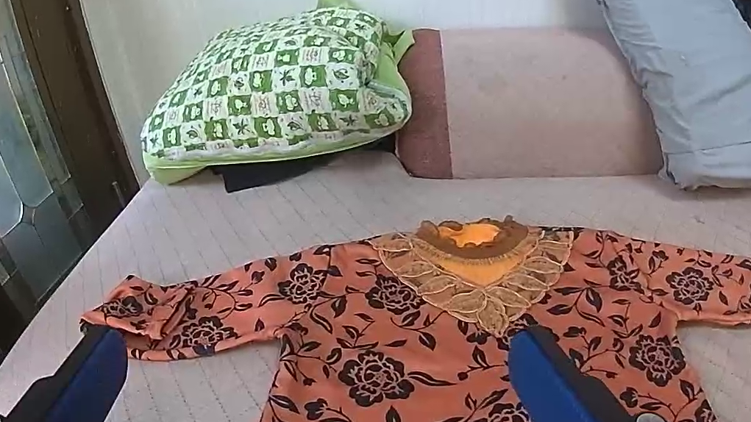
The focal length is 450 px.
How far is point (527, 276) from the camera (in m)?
0.508
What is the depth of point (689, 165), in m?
0.555
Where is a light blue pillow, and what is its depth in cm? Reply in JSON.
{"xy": [698, 123], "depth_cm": 53.5}
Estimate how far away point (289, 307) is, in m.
0.534
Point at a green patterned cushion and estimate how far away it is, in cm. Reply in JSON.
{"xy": [314, 83], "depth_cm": 69.5}
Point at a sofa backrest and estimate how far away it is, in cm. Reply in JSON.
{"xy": [506, 103], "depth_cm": 75.1}
